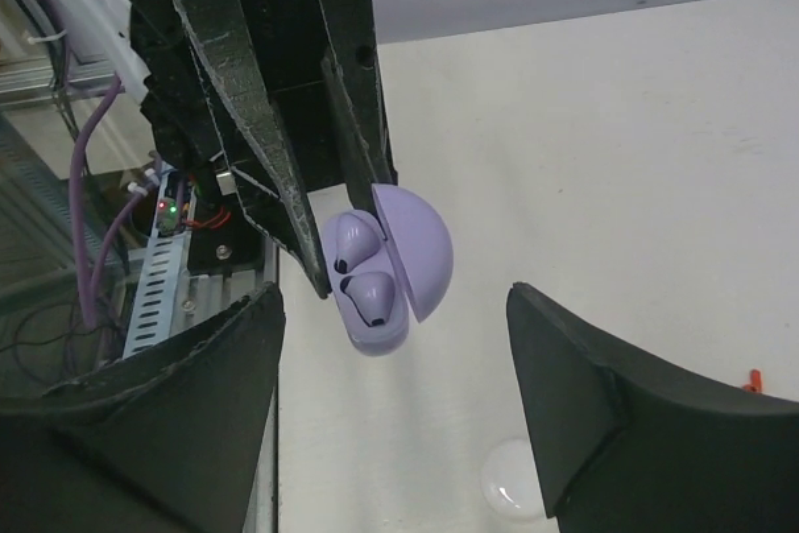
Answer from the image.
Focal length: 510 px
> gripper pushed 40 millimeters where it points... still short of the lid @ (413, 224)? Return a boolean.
False
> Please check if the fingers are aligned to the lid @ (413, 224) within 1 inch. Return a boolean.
True
